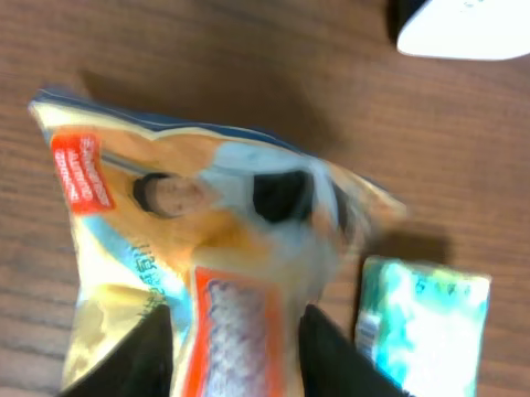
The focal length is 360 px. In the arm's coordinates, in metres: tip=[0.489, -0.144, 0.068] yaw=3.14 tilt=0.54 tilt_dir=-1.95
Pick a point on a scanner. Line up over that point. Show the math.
Scanner: pixel (484, 27)
Going straight down, the gripper lands at: (195, 278)
Gap right in the image ~ 0.119 m
Gap up in the image ~ 0.112 m
Image right, in the arm's axes = (cos(yaw), sin(yaw)) = (cos(3.14), sin(3.14)) = (-1.000, 0.002)
Image up, in the arm's axes = (-sin(yaw), cos(yaw)) = (-0.002, -1.000)
Move = gap right * image right + gap up * image up = 0.119 * (-1.000, 0.002) + 0.112 * (-0.002, -1.000) = (-0.119, -0.112) m
Target = tip + move = (0.489, -0.144) + (-0.119, -0.112) = (0.370, -0.256) m
Distance to move = sqrt((-0.119)**2 + (-0.112)**2) = 0.163 m
Lined up before moving (within 0.02 m)? 0.163 >= 0.02, so no
